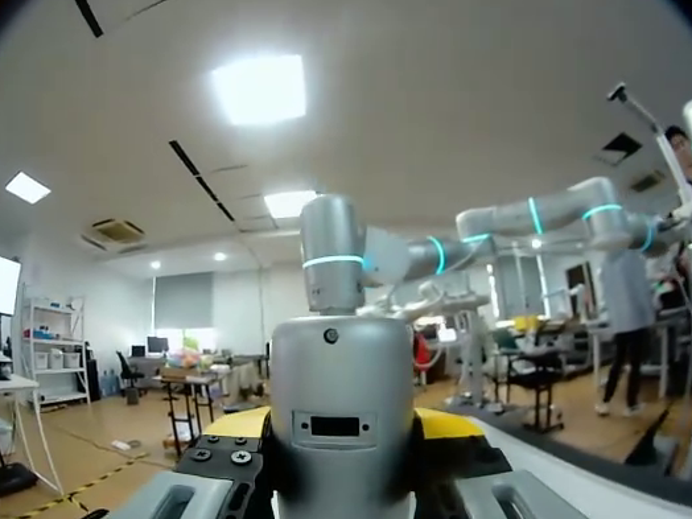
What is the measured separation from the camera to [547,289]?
4.056 metres

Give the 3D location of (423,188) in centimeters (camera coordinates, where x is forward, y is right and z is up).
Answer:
(323.7, 92.7, 87.9)

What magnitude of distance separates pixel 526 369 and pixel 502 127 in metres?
2.284

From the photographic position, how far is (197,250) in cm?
413.1

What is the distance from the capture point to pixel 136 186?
91.78 inches

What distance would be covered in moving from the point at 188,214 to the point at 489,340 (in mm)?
3769

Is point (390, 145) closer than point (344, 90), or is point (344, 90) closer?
point (344, 90)

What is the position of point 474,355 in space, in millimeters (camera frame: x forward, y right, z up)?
(2010, 1053, -764)

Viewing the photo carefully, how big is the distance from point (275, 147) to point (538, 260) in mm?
4690

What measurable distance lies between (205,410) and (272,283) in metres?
2.561

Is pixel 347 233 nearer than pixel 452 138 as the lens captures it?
Yes

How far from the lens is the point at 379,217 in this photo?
3942mm

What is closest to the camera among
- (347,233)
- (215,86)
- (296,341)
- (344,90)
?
(296,341)

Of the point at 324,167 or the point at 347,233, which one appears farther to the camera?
the point at 324,167

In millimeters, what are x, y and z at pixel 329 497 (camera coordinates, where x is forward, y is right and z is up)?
(61, -5, -71)

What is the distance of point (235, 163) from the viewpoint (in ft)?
8.010

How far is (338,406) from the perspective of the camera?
0.230 ft

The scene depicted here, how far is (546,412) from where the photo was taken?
5.304 feet

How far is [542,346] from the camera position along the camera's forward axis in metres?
1.872

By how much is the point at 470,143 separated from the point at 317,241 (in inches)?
101.68

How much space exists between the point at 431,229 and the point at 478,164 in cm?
178.0

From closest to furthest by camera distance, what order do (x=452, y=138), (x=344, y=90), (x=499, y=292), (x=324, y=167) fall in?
(x=344, y=90), (x=452, y=138), (x=324, y=167), (x=499, y=292)

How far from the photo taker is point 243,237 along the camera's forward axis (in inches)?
160.21
